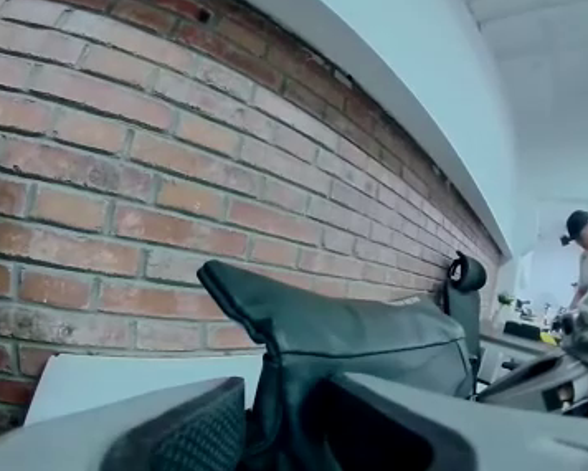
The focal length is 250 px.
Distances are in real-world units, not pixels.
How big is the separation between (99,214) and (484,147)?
139.4 centimetres

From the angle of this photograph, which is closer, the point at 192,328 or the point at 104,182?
the point at 104,182

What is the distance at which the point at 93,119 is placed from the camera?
0.962 ft

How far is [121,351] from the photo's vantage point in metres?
0.322

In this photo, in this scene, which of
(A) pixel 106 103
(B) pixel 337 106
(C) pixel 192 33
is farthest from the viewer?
(B) pixel 337 106

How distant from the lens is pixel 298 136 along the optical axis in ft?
1.716

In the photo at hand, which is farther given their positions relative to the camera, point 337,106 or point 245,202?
point 337,106

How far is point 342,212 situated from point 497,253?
92.91 inches

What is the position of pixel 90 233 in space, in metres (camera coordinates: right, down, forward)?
(-0.294, -0.008, 0.300)

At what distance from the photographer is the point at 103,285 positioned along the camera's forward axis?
0.310 meters

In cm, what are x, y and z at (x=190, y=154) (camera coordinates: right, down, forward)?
(-17.0, -13.7, 38.9)

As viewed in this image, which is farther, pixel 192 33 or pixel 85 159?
pixel 192 33

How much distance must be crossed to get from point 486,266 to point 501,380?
6.755 feet

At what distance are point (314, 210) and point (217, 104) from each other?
0.293 m

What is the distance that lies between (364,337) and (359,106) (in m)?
0.673

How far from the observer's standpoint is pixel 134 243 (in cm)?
34.1

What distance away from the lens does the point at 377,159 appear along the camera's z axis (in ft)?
2.289

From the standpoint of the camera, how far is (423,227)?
0.904 meters

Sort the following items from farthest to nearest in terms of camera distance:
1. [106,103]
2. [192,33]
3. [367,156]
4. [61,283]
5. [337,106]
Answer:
[367,156] > [337,106] > [192,33] > [106,103] > [61,283]

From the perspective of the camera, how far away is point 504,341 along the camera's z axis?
105.2cm

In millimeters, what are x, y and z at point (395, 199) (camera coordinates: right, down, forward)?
(323, -119, 765)

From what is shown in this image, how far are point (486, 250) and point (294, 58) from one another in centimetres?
196.2

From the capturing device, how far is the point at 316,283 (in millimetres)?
571
